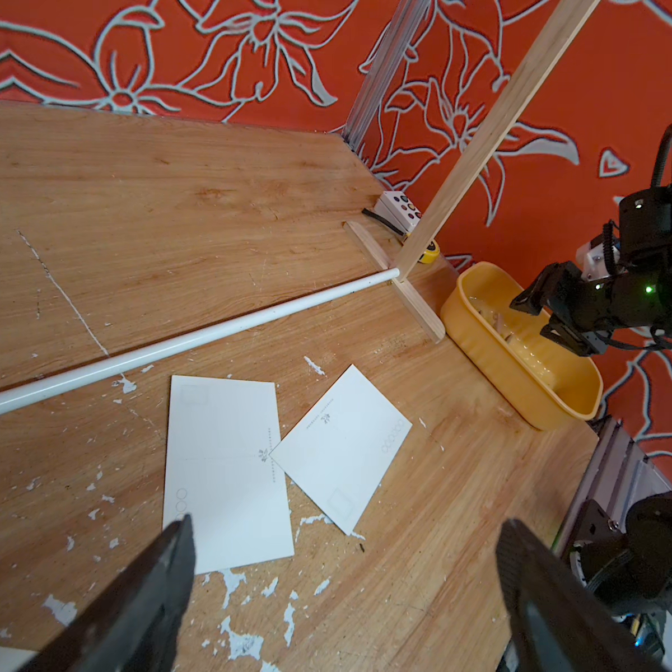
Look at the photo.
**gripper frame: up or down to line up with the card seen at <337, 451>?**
down

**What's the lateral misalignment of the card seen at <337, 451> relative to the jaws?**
0.01 meters to the left

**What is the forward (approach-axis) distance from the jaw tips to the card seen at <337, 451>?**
0.21 meters

